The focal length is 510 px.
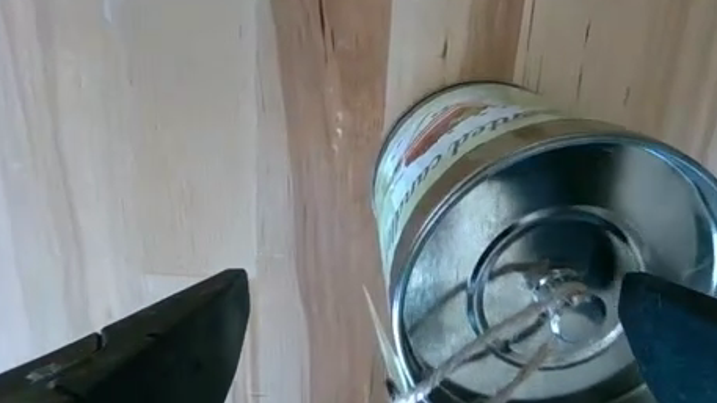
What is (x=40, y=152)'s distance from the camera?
0.587 ft

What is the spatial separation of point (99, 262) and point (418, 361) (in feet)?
0.442

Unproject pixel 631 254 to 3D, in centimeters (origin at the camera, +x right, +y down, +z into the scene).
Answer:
(6.0, 1.2, 10.7)

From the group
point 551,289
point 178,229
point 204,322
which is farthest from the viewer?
point 178,229

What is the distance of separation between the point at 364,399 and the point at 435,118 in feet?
0.407

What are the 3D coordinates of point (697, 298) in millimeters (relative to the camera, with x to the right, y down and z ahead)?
(60, 17, 86)

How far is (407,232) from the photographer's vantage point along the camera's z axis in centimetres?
10.9

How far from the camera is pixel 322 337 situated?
0.202 metres

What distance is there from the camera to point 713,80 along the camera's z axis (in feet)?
0.581

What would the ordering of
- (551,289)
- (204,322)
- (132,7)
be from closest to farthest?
(204,322) → (551,289) → (132,7)

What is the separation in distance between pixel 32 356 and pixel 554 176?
202 mm

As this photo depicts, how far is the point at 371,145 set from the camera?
7.13 inches

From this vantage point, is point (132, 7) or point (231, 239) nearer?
point (132, 7)

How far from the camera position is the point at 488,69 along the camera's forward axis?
0.174 meters

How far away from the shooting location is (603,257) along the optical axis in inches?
4.24

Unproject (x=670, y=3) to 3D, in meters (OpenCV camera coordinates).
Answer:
(0.108, -0.068, 0.169)

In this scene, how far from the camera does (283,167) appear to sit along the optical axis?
18.3 cm

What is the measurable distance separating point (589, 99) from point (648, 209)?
86 mm

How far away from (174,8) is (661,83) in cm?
16.9

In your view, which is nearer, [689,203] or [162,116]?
[689,203]

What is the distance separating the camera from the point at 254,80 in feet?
0.571

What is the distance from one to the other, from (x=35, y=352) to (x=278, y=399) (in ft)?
0.309
